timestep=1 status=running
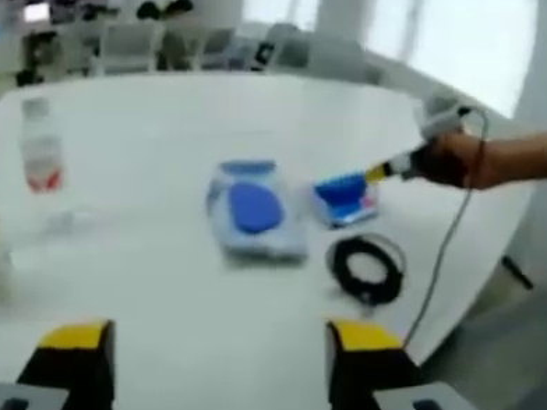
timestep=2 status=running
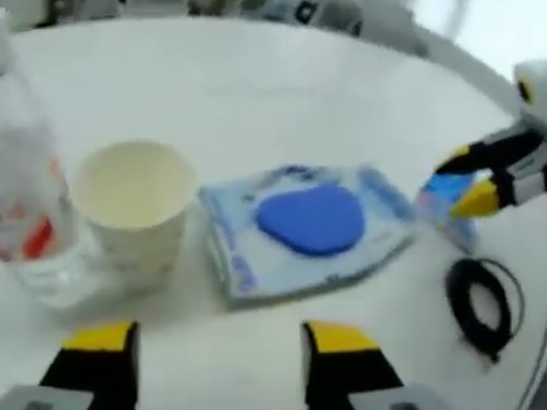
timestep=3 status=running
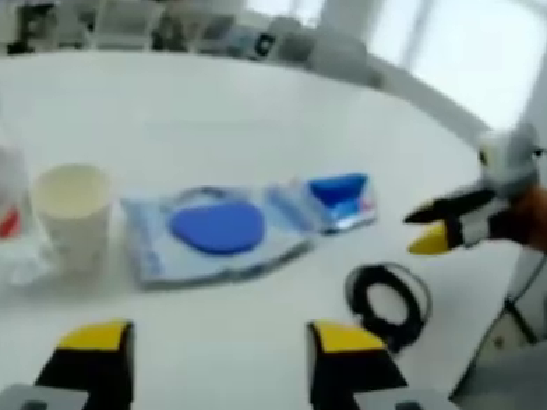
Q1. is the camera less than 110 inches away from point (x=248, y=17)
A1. No

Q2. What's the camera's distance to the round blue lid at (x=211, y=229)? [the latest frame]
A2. 12.0 inches or so.

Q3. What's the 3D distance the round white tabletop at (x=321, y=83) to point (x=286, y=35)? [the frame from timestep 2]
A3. My estimate is 16.0 inches.

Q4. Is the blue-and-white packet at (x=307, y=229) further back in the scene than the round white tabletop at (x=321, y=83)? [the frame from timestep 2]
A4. No

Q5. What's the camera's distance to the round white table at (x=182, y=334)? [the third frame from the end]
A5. 9.9 inches.

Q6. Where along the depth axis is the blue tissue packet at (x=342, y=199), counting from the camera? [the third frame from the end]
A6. That's 18.8 inches.

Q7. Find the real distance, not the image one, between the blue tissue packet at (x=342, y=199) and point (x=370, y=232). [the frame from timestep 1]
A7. I get 2.7 inches.

